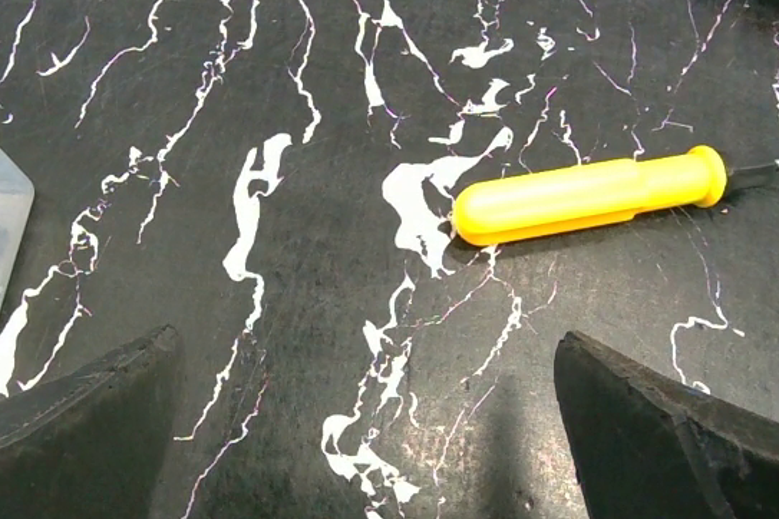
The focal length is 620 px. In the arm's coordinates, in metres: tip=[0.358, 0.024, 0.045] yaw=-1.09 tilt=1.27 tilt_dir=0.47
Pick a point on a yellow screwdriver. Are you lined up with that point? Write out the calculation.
Yellow screwdriver: pixel (590, 195)
Where the gripper would land if it went straight down: (367, 372)
Error right in the image ≈ 0.065 m
Error up in the image ≈ 0.049 m
Image right, in the arm's axes = (cos(yaw), sin(yaw)) = (cos(-1.09), sin(-1.09)) = (0.462, -0.887)
Image up, in the arm's axes = (-sin(yaw), cos(yaw)) = (0.887, 0.462)
Move = error right · image right + error up · image up = 0.065 · (0.462, -0.887) + 0.049 · (0.887, 0.462) = (0.073, -0.035) m
Target = tip + move = (0.358, 0.024) + (0.073, -0.035) = (0.431, -0.011) m
Distance to move = √(0.073² + (-0.035)²) = 0.081 m
Lined up (within 0.02 m)? 0.081 ≥ 0.02, so no
